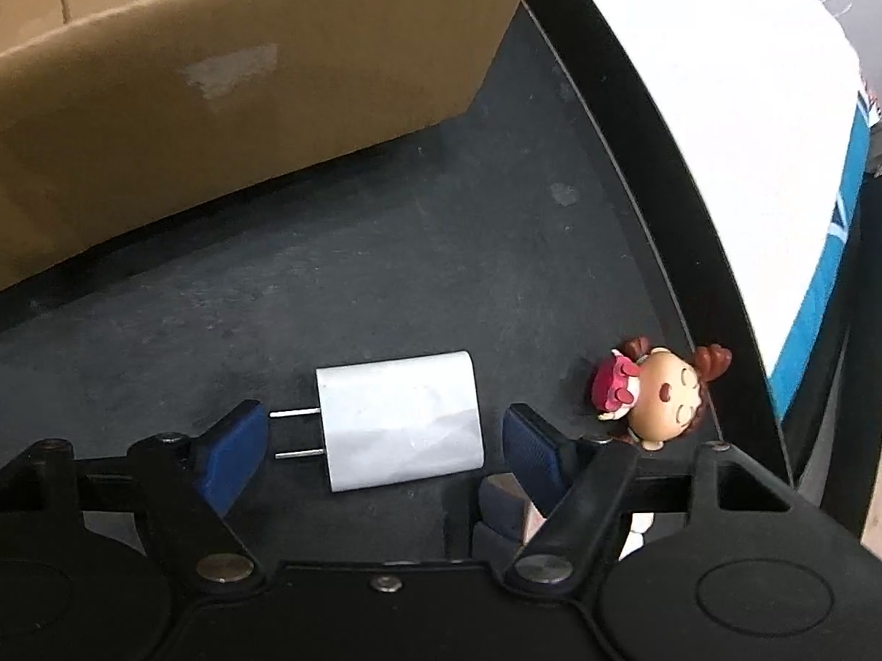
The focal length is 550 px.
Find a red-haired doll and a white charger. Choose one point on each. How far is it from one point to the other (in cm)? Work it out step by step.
Red-haired doll: at (662, 395), depth ≈ 16.8 cm
White charger: at (399, 431), depth ≈ 15.8 cm
Gap across the image ≈ 9.1 cm
Depth gap = 16.8 - 15.8 = 1.0 cm
Distance = √(gap across the image² + depth gap²) = √(9.1² + 1.0²) = 9.2 cm
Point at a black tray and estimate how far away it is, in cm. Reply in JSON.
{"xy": [443, 253], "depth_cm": 19.4}
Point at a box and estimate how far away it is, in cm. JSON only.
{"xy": [151, 113], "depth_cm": 10.3}
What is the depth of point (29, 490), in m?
0.07
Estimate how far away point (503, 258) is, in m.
0.20
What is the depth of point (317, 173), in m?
0.19
